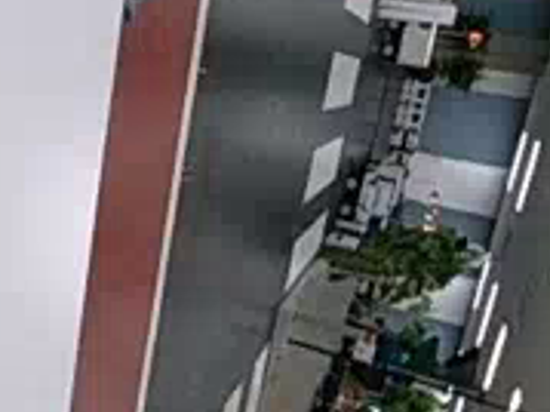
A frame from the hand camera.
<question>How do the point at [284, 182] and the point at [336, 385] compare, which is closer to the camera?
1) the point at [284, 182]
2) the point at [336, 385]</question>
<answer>1)</answer>
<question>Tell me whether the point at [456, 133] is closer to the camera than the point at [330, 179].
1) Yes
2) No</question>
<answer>2)</answer>
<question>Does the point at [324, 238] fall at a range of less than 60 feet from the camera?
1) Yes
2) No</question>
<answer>1)</answer>
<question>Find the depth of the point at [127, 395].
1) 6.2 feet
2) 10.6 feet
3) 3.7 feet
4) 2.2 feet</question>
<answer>2)</answer>
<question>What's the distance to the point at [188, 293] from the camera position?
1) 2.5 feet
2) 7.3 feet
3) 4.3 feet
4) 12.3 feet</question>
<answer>4)</answer>
